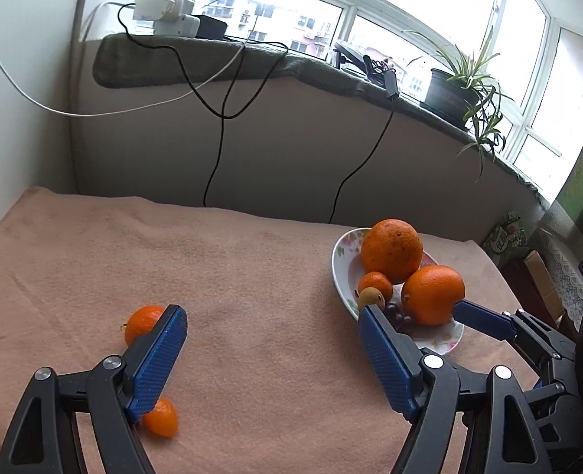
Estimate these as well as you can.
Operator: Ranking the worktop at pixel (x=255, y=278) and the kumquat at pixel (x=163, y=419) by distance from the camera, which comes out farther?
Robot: The worktop.
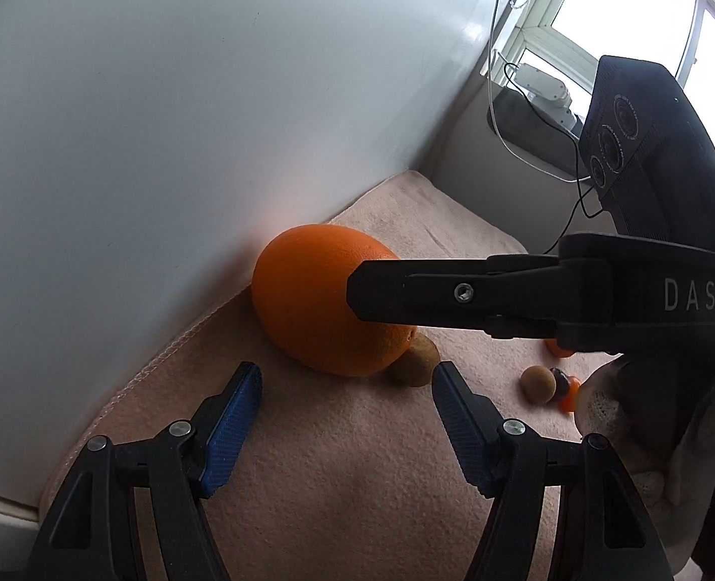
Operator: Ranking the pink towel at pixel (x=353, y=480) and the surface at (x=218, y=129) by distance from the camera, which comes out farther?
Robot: The pink towel at pixel (x=353, y=480).
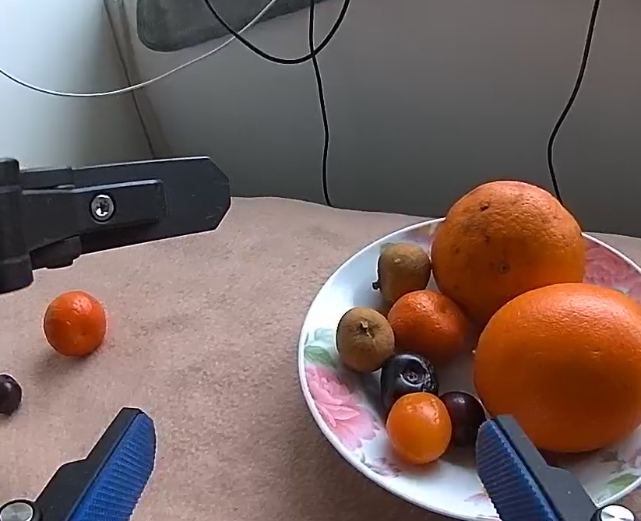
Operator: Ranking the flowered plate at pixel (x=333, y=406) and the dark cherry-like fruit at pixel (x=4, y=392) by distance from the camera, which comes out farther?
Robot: The dark cherry-like fruit.
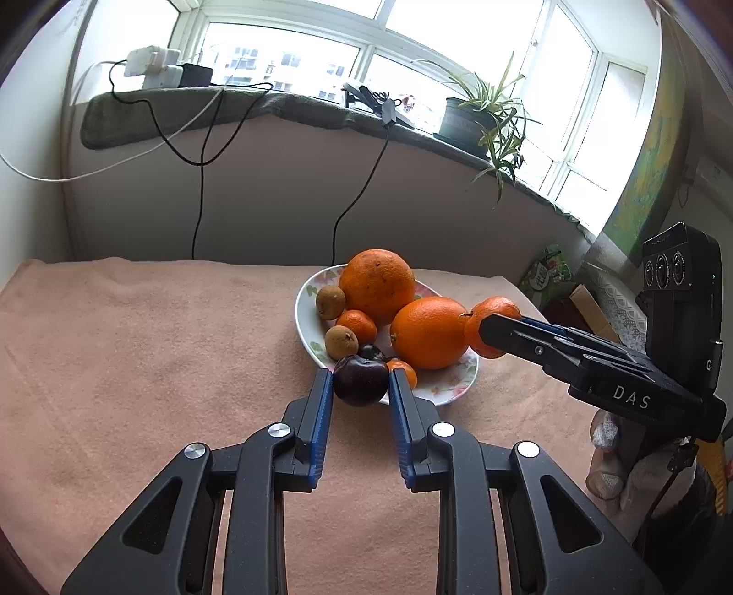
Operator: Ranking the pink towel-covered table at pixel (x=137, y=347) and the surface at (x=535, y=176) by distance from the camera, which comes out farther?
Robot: The surface at (x=535, y=176).
